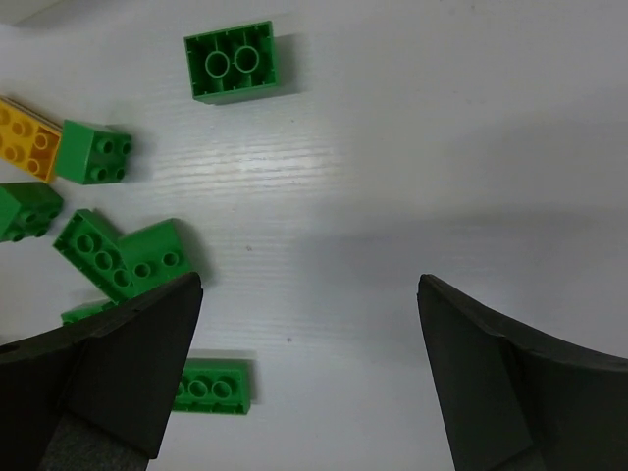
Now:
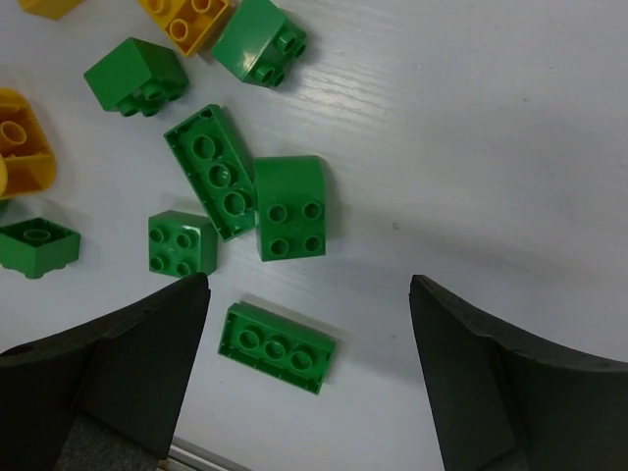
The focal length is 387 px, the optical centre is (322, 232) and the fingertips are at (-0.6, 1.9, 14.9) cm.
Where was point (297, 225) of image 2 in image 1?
[164, 274]
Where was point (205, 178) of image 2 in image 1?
[95, 266]
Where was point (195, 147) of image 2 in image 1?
[80, 246]
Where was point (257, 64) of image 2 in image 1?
[88, 168]
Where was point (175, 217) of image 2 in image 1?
[84, 307]
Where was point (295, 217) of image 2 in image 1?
[159, 268]
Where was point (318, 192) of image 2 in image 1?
[172, 244]
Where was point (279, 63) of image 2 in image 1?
[110, 162]
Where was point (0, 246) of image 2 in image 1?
out of view
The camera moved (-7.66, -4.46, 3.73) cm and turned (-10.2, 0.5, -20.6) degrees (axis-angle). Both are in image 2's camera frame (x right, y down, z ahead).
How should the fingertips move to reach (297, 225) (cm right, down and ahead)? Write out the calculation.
In image 1: (164, 274)
Lens distortion: small
Without the rotation = (164, 274) rotated by (10.2, -0.5, 20.6) degrees = (166, 147)
Disparity in x = 166 − 297 = -131 px
Pixels from centre = 166 − 322 = -156 px
Depth = (focal length × move right − pixels from centre × move ahead) / disparity = (387 × (-7.66) − (-156) × 3.73) / (-131) = (-2964.42 − (-581.88)) / (-131) = -2382.54 / (-131) = 18.2 cm
Right of the camera = (x − centre x) × depth / focal length = (297 − 322) × 18.2 / 387 = -1.2 cm
Down from the camera = (y − centre y) × depth / focal length = (225 − 232) × 18.2 / 387 = -0.3 cm
From the fingertips = (right, down, depth) − fingertips = (-1.2, -0.3, 18.2) − (-0.6, 1.9, 14.9) = (-0.6, -2.2, 3.3) cm
Between the fingers? no
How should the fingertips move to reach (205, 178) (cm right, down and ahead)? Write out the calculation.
In image 1: (95, 266)
Lens distortion: small
Without the rotation = (95, 266) rotated by (10.2, -0.5, 20.6) degrees = (101, 114)
Disparity in x = 101 − 205 = -104 px
Pixels from centre = 101 − 322 = -221 px
Depth = (focal length × move right − pixels from centre × move ahead) / disparity = (387 × (-7.66) − (-221) × 3.73) / (-104) = (-2964.42 − (-824.33)) / (-104) = -2140.09 / (-104) = 20.6 cm
Right of the camera = (x − centre x) × depth / focal length = (205 − 322) × 20.6 / 387 = -6.2 cm
Down from the camera = (y − centre y) × depth / focal length = (178 − 232) × 20.6 / 387 = -2.9 cm
From the fingertips = (right, down, depth) − fingertips = (-6.2, -2.9, 20.6) − (-0.6, 1.9, 14.9) = (-5.6, -4.8, 5.7) cm
Between the fingers? no
